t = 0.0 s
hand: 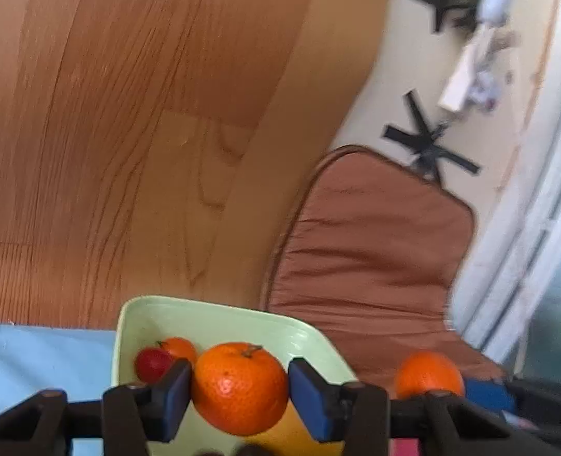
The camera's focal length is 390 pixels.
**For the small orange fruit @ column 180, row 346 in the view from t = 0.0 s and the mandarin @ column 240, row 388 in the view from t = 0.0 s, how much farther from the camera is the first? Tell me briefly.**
154 mm.

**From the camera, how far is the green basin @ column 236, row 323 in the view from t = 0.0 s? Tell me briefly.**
325 mm, roughly.

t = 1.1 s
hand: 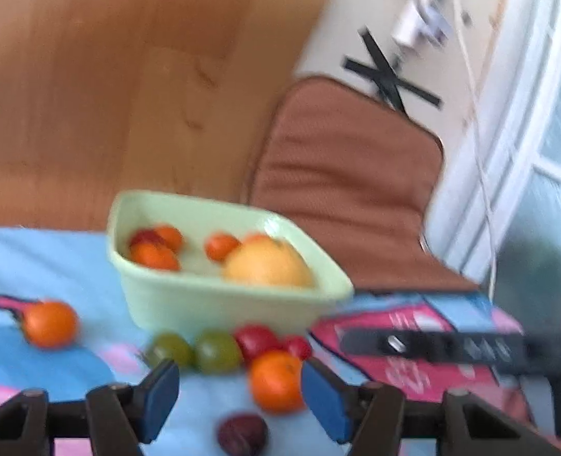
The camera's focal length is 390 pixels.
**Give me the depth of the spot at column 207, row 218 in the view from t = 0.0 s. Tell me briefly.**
Estimated at 384 mm.

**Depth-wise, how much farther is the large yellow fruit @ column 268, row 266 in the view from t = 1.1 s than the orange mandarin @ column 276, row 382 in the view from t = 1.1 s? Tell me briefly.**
Looks like 70 mm.

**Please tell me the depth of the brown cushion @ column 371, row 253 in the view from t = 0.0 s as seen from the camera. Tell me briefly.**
About 483 mm.

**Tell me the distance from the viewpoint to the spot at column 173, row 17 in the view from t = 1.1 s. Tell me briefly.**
About 346 mm from the camera.

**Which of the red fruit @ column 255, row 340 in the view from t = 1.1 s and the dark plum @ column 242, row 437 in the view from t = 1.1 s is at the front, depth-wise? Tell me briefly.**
The dark plum, I think.

